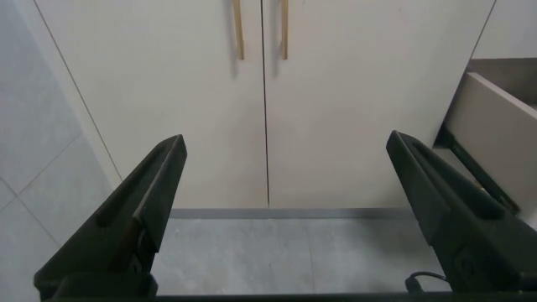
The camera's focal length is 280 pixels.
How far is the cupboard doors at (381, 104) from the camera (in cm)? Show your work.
Physical size: about 39.3 cm
Edges: (266, 104), (449, 104)
Size in the image = 449 - 266 = 183 px
Distance from the camera = focal length * physical size / size in the image = 280 * 39.3 / 183 = 60.1 cm
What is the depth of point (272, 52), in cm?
52.3
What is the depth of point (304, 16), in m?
0.482
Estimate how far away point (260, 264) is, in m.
0.778
